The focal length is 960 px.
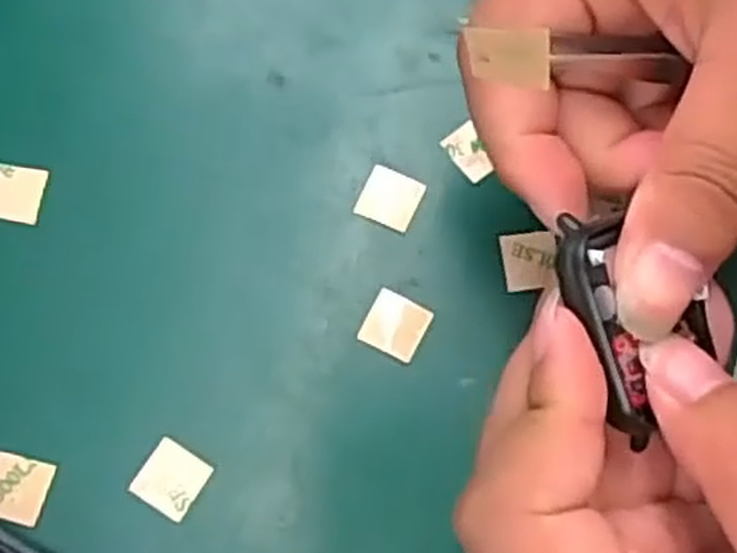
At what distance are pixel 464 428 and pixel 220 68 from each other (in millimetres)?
120

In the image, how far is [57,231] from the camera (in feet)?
0.846

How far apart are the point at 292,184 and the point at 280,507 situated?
8.5 cm

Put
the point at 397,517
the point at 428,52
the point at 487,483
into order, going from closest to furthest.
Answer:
the point at 487,483, the point at 397,517, the point at 428,52

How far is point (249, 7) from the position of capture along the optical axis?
0.903 feet

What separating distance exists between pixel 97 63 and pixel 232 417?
10.7cm

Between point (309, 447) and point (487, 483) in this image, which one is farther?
point (309, 447)

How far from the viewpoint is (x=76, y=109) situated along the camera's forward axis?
0.871 ft

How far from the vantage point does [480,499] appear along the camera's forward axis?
0.562 feet

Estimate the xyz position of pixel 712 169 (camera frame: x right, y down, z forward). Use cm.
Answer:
(6.8, -2.1, 18.7)

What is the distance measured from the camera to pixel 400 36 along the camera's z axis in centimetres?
27.3

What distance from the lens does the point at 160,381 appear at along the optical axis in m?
0.247

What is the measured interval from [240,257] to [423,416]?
64 millimetres

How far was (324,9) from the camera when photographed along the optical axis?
10.81 inches

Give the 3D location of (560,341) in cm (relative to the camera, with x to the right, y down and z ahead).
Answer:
(3.7, 1.2, 18.4)

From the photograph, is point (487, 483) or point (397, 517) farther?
point (397, 517)

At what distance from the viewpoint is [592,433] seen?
0.174 meters

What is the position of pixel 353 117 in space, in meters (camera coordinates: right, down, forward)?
(-0.004, -0.044, 0.267)

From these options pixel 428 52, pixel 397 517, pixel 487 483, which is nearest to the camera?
pixel 487 483

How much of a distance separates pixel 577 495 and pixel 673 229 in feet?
0.188

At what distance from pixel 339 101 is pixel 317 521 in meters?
0.113

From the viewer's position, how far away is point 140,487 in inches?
9.49
